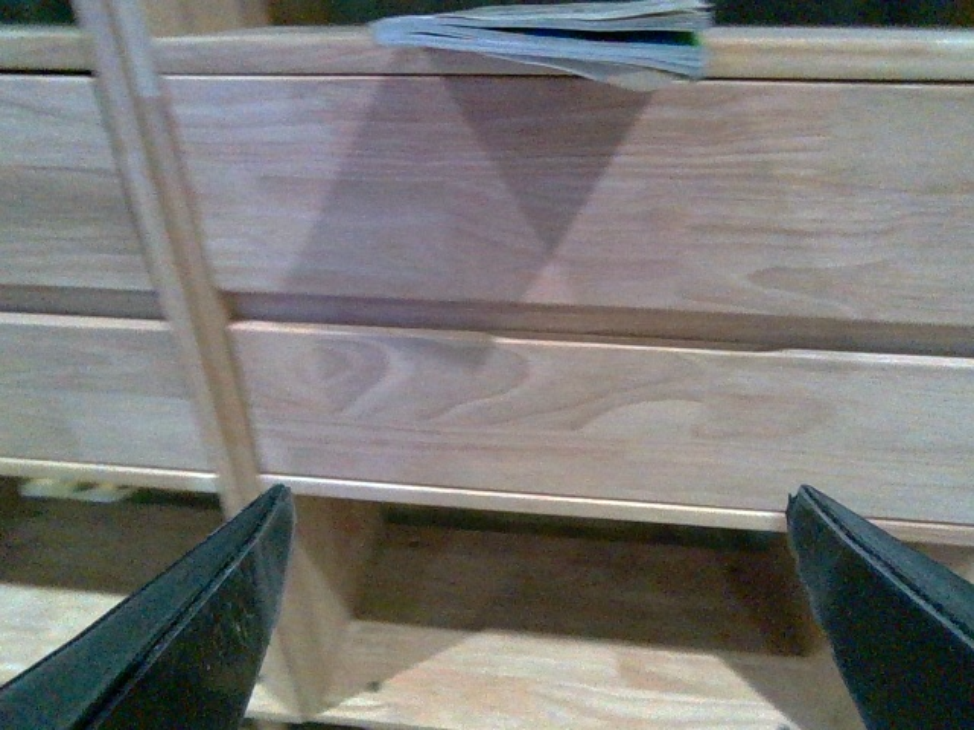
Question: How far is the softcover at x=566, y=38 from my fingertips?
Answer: 25.4 centimetres

